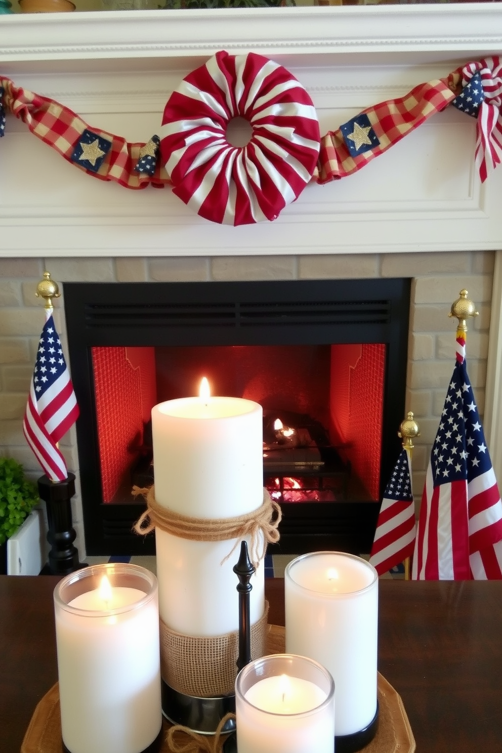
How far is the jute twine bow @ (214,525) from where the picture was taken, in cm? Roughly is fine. Around 83 cm.
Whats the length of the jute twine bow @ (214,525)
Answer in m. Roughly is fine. Around 0.13 m.
